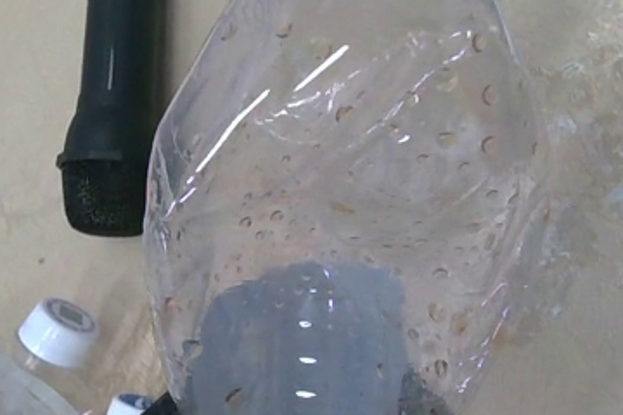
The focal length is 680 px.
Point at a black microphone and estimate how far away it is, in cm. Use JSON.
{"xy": [122, 94], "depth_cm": 30.4}
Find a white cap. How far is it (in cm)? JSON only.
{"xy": [57, 331], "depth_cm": 28.9}
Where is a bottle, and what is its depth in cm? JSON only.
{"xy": [345, 196], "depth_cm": 8.2}
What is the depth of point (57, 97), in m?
0.360
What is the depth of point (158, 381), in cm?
32.8
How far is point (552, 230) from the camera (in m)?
0.272
